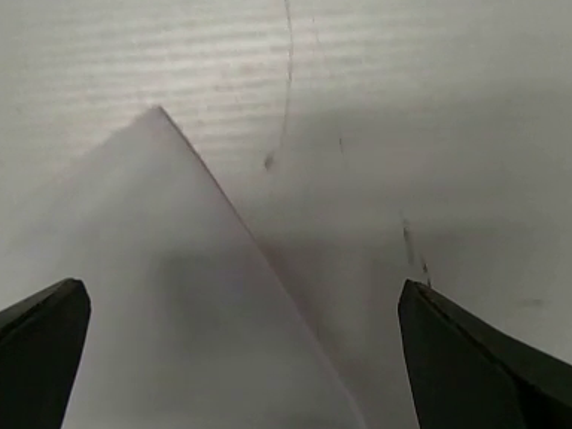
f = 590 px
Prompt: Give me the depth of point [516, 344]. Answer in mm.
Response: 102 mm

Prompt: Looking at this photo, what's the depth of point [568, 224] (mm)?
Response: 189 mm

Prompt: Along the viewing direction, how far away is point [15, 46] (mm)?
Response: 184 mm

